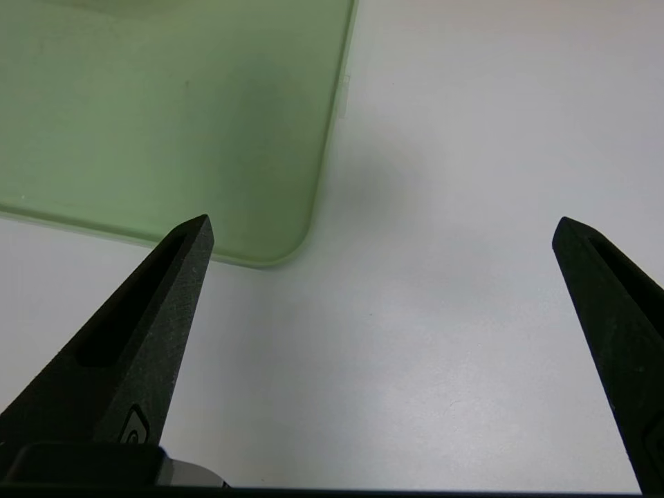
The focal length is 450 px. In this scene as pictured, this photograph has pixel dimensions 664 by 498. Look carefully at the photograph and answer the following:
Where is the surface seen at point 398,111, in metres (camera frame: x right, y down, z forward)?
(0.045, -0.094, 0.306)

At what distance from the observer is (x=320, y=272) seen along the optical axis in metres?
0.31

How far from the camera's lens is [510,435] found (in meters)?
0.29

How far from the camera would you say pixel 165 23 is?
32.0 centimetres

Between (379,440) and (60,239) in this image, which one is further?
(60,239)

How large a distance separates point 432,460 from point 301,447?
88 mm

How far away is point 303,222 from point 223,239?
0.186 ft

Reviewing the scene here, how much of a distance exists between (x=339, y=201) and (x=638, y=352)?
0.24 meters

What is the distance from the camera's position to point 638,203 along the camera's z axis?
0.959 ft

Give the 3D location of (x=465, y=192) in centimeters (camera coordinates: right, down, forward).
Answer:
(9.0, -3.8, 30.1)

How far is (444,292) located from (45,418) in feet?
0.86

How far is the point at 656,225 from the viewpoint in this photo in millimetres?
291

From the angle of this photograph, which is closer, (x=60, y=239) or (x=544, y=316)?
(x=544, y=316)

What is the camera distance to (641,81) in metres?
0.30

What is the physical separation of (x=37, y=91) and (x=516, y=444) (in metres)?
0.41

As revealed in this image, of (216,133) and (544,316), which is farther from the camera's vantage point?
(216,133)

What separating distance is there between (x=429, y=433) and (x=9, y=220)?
32.9 centimetres

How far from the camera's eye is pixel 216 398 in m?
0.31

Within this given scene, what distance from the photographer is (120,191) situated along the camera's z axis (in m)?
0.32

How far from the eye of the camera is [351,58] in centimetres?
31.0

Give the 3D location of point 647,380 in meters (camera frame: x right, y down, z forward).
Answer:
(0.056, 0.023, 0.078)
